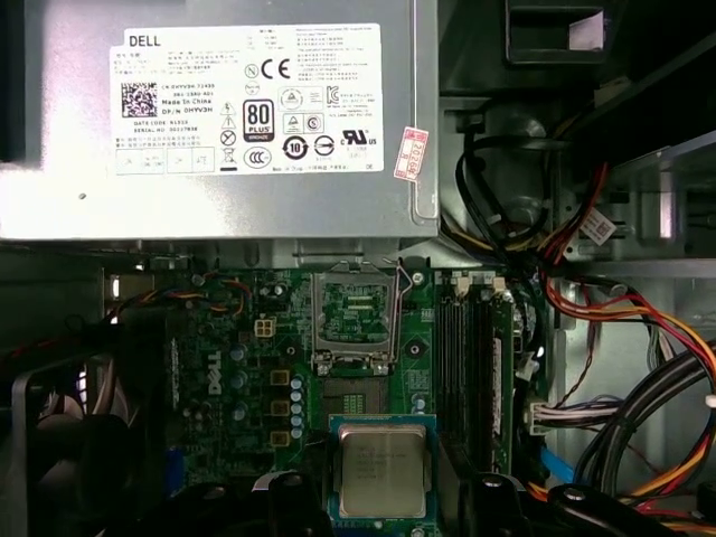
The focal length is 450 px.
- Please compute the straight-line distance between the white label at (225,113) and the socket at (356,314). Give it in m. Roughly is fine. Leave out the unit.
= 0.16
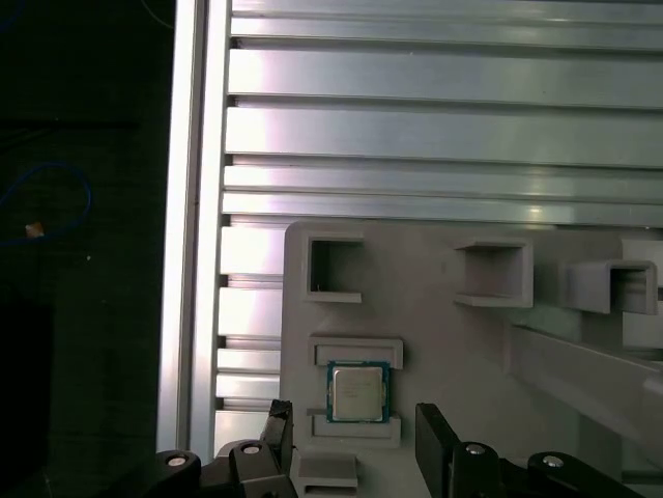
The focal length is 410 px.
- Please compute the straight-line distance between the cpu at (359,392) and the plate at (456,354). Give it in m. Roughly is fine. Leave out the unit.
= 0.07
